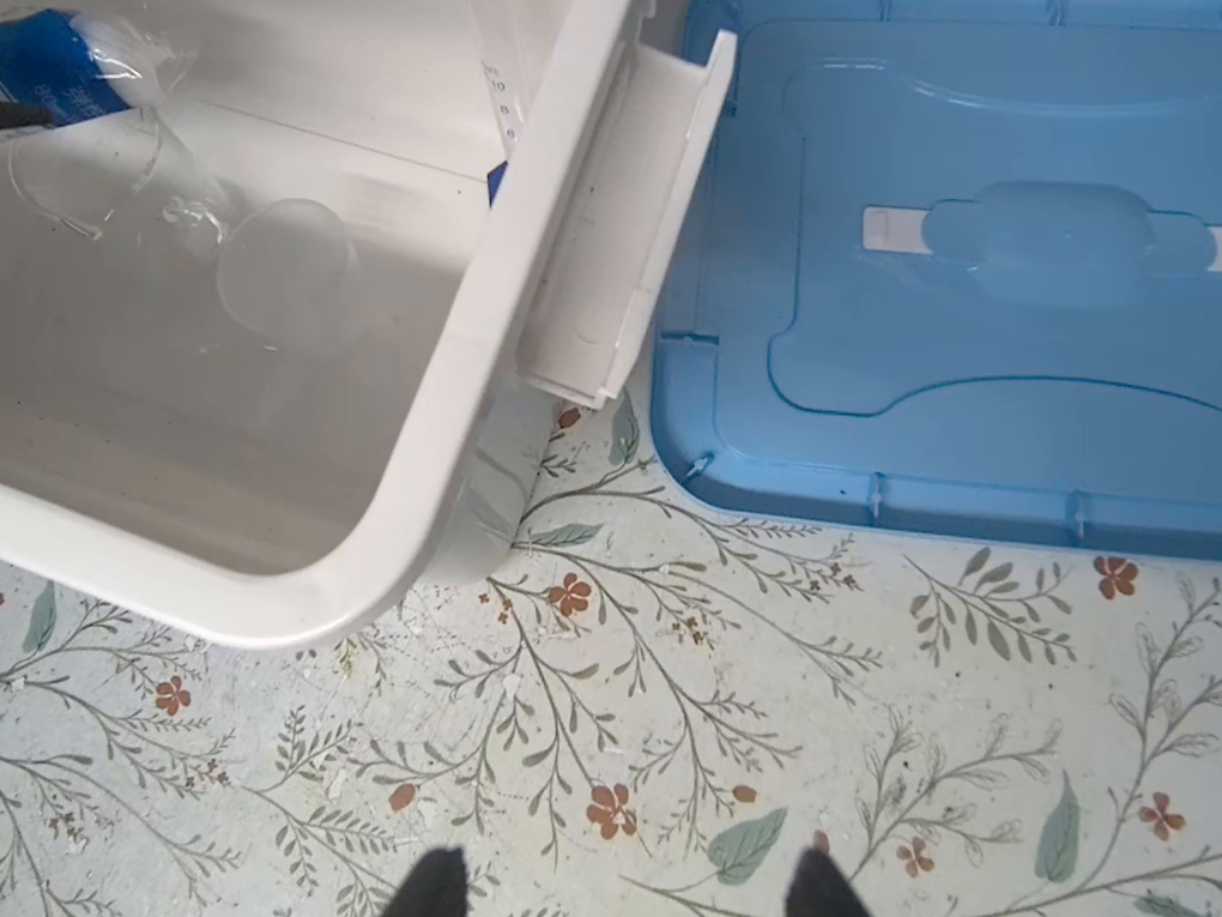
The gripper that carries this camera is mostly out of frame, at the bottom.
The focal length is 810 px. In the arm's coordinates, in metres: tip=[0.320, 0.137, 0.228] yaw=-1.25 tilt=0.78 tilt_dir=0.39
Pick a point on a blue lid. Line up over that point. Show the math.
Blue lid: pixel (1111, 275)
Going straight down, the gripper lands at: (660, 769)
Offset right in the picture ~ 0.189 m
Offset up in the picture ~ 0.178 m
Picture right, in the arm's axes = (cos(yaw), sin(yaw)) = (cos(-1.25), sin(-1.25)) = (0.315, -0.949)
Picture up, in the arm's axes = (-sin(yaw), cos(yaw)) = (0.949, 0.315)
Move = offset right * picture right + offset up * picture up = 0.189 * (0.315, -0.949) + 0.178 * (0.949, 0.315) = (0.228, -0.123) m
Target = tip + move = (0.320, 0.137) + (0.228, -0.123) = (0.548, 0.014) m
Length of the move = sqrt(0.228**2 + (-0.123)**2) = 0.259 m
Lined up before the move (within 0.02 m)? 0.259 >= 0.02, so no
